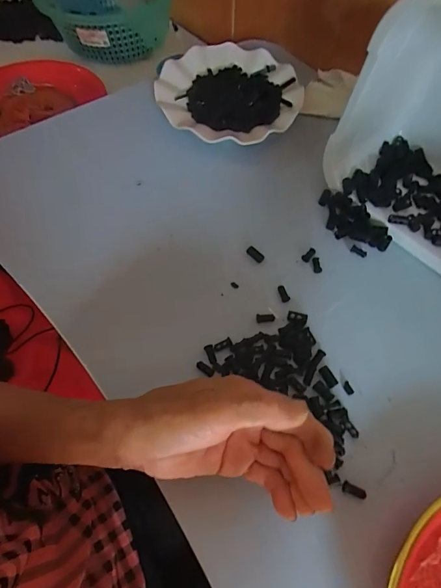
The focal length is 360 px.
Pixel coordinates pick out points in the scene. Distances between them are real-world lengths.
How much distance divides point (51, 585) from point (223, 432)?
0.198 meters

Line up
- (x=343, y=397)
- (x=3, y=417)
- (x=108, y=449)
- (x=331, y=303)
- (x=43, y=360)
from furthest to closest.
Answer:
1. (x=43, y=360)
2. (x=331, y=303)
3. (x=343, y=397)
4. (x=3, y=417)
5. (x=108, y=449)

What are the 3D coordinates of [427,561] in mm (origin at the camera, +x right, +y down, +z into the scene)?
(140, 181, 246)

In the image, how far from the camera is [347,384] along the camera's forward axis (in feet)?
1.010

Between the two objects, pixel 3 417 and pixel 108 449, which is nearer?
pixel 108 449

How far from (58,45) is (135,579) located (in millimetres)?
870

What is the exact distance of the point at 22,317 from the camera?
61.3cm

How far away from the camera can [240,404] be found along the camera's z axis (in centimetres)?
21.6

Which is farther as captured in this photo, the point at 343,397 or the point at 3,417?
the point at 343,397

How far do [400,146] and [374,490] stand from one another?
37.2 centimetres

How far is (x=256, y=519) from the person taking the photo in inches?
10.22

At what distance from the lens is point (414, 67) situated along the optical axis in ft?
1.127

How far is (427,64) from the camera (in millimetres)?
346

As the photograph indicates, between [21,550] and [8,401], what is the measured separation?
0.101 m

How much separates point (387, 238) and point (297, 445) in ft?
0.768

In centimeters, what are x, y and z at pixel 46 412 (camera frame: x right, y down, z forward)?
(-12.3, 8.4, 25.8)

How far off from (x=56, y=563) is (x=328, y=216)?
0.400 meters

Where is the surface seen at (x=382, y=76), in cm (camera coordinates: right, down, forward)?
(14.8, -19.9, 33.2)

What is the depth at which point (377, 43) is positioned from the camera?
295 mm

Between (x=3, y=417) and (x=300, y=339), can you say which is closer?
(x=3, y=417)

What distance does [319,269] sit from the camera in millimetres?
362

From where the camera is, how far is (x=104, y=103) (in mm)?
443

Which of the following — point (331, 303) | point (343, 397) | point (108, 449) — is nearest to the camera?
point (108, 449)
